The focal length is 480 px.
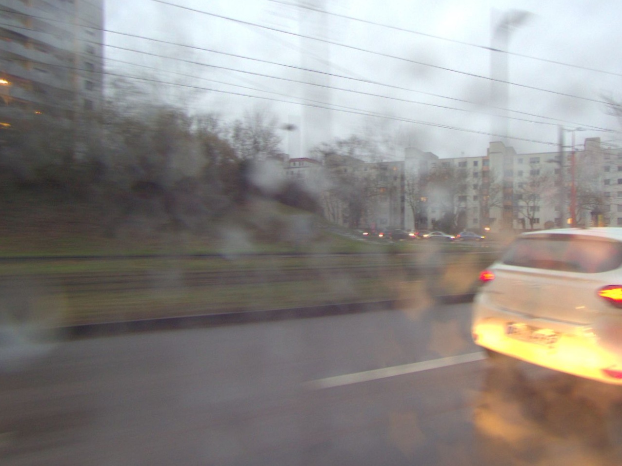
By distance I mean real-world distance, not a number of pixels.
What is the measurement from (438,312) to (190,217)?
1301 inches

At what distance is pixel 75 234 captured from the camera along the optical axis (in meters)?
29.6

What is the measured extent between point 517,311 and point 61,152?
4038 centimetres

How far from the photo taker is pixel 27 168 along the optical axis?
32.7m

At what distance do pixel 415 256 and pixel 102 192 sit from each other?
81.8ft

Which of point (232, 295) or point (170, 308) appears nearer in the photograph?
point (170, 308)

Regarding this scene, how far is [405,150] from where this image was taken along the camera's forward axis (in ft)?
83.1

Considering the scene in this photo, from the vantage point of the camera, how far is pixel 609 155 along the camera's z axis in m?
14.2

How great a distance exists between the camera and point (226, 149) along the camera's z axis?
160 feet

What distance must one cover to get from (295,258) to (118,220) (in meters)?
17.8

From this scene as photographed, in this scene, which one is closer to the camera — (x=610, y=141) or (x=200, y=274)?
(x=200, y=274)

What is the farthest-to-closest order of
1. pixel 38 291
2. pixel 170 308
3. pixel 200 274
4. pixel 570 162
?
pixel 570 162, pixel 200 274, pixel 38 291, pixel 170 308

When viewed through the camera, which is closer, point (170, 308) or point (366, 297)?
point (170, 308)

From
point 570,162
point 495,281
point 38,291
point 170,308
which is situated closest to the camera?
point 495,281

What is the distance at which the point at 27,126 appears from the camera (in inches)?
1199

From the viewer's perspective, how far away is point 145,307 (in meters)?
7.47

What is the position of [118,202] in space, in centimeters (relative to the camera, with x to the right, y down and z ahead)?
(-1351, -211, 3458)

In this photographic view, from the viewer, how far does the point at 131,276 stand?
40.5 feet

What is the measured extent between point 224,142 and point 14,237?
25589mm

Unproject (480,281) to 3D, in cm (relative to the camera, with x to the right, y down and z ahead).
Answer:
(141, 38, 392)

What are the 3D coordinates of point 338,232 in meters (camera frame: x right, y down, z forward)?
(2.58, -0.03, 43.94)

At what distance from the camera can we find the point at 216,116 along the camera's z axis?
20433mm

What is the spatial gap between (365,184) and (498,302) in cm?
5490
